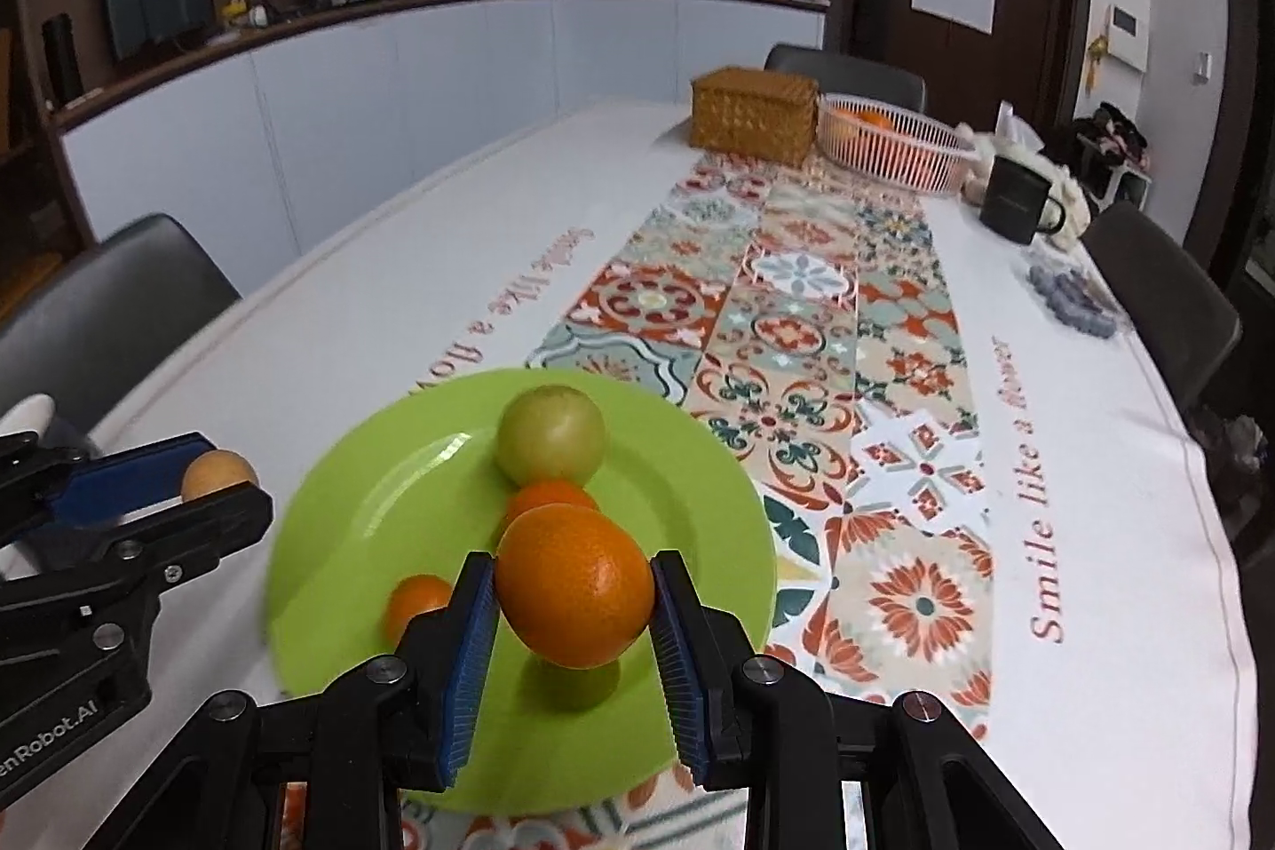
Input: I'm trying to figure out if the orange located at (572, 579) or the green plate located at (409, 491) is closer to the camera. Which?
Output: It looks like the orange is nearer.
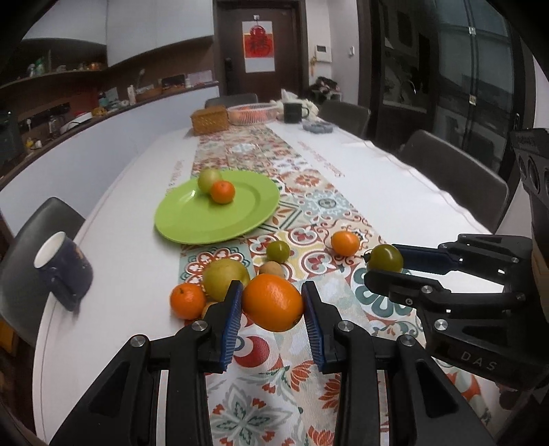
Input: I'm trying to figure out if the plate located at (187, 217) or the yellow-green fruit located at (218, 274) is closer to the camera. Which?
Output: It looks like the yellow-green fruit is nearer.
